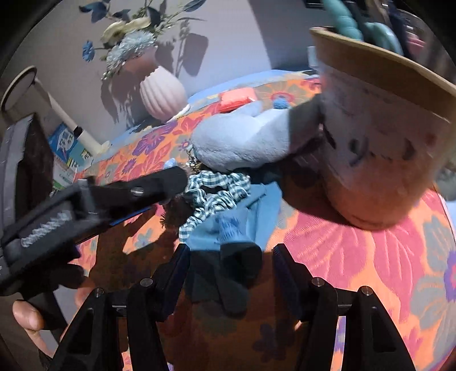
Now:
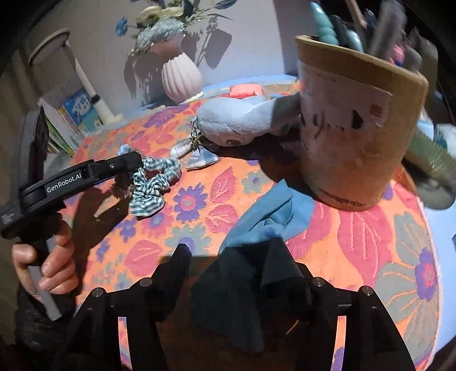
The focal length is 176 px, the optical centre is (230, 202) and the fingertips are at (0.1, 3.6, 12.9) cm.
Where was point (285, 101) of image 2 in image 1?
[301, 113]
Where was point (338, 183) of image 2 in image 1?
[375, 210]
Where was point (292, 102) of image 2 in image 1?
[310, 113]
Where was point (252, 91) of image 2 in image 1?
[245, 97]
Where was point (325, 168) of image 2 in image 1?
[361, 197]
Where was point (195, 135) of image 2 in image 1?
[194, 164]
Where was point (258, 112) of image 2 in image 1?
[271, 133]
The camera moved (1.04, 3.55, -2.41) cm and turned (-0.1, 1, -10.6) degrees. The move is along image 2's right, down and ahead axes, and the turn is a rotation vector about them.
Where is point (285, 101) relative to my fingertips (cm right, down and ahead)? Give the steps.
Same point in image 1: (301, 113)
Lens distortion: too large to triangulate
Depth ≈ 12.7 cm
Right of the camera ≈ 4.7 cm
Down from the camera ≈ -8.6 cm
From the fingertips = (right, down, depth) − fingertips = (4.7, -8.6, 12.7) − (0.1, 3.6, 12.9) = (4.6, -12.2, -0.2) cm
Between the fingers? no
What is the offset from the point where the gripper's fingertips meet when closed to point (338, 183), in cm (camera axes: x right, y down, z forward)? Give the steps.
Same point in image 1: (375, 210)
Lens distortion: too large to triangulate
Depth ≈ 11.0 cm
Right of the camera ≈ 7.8 cm
Down from the camera ≈ -1.4 cm
From the fingertips = (right, down, depth) − fingertips = (7.8, -1.4, 11.0) − (0.1, 3.6, 12.9) = (7.7, -5.0, -1.9) cm
Between the fingers? no
